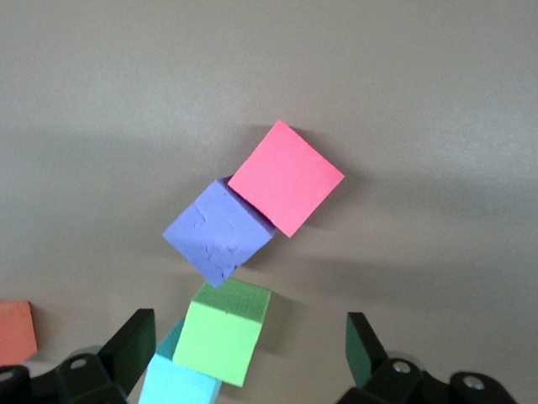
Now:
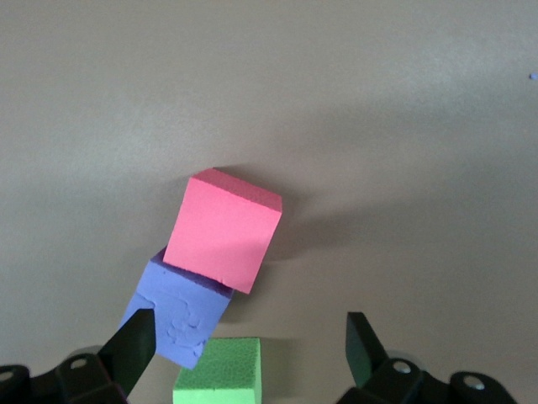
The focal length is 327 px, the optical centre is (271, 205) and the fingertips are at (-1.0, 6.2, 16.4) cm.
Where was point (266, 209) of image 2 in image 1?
[333, 168]
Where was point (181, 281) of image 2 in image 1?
[236, 207]
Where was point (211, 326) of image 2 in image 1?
[246, 255]
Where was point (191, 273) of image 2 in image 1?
[247, 202]
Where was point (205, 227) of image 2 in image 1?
[275, 167]
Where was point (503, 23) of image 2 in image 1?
out of view
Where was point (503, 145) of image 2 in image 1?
out of view
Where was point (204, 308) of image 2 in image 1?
[247, 237]
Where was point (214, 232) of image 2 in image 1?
[280, 173]
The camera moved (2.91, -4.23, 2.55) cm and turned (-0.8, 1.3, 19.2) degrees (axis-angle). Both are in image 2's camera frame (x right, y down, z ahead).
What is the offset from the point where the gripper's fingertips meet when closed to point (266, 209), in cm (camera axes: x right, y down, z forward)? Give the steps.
Same point in image 1: (333, 168)
Lens distortion: small
With the camera's turn undone = (333, 168) rotated by (0.8, -1.3, -19.2) degrees = (309, 147)
Disparity in y = 147 − 209 = -62 px
Pixels from centre = 147 − 205 = -58 px
Depth = (focal length × move down − pixels from centre × move ahead) / disparity = (327 × (-4.23) − (-58) × 2.55) / (-62) = (-1383.21 − (-147.9)) / (-62) = -1235.31 / (-62) = 19.9 cm
Right of the camera = (x − centre x) × depth / focal length = (266 − 271) × 19.9 / 327 = -0.3 cm
Down from the camera = (y − centre y) × depth / focal length = (209 − 205) × 19.9 / 327 = 0.2 cm
Offset = (right, down, depth) − fingertips = (-0.3, 0.2, 19.9) − (-1.0, 6.2, 16.4) = (0.7, -6.0, 3.5) cm
Between the fingers? no
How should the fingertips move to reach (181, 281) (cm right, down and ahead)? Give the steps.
Same point in image 1: (236, 207)
Lens distortion: small
With the camera's turn undone = (236, 207) rotated by (0.8, -1.3, -19.2) degrees = (230, 215)
Disparity in y = 215 − 281 = -66 px
Pixels from centre = 215 − 205 = 10 px
Depth = (focal length × move down − pixels from centre × move ahead) / disparity = (327 × (-4.23) − 10 × 2.55) / (-66) = (-1383.21 − 25.5) / (-66) = -1408.71 / (-66) = 21.3 cm
Right of the camera = (x − centre x) × depth / focal length = (181 − 271) × 21.3 / 327 = -5.9 cm
Down from the camera = (y − centre y) × depth / focal length = (281 − 205) × 21.3 / 327 = 5.0 cm
Offset = (right, down, depth) − fingertips = (-5.9, 5.0, 21.3) − (-1.0, 6.2, 16.4) = (-4.9, -1.2, 4.9) cm
Between the fingers? no
